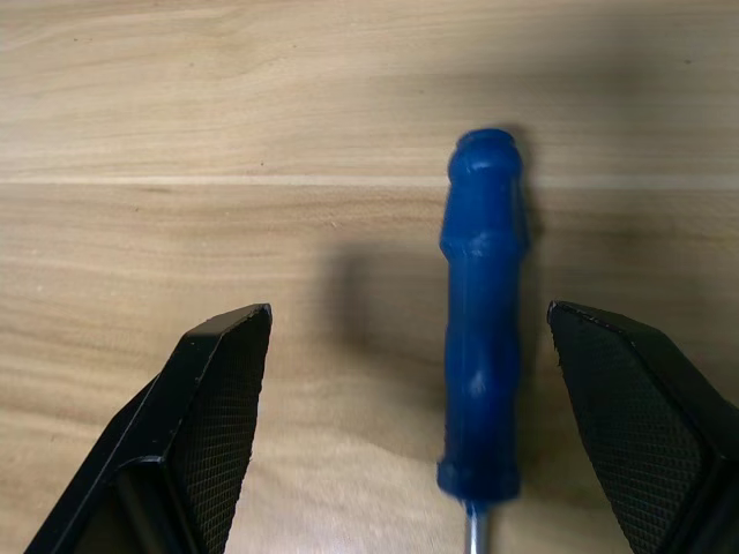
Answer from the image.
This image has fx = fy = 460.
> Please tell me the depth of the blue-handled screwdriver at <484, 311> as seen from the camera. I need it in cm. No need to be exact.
11 cm
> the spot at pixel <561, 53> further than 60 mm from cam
Yes
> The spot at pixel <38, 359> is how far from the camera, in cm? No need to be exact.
16 cm
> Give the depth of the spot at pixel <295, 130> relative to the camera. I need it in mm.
156 mm
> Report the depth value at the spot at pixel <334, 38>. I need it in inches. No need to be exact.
6 in
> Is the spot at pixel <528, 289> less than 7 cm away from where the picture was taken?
No
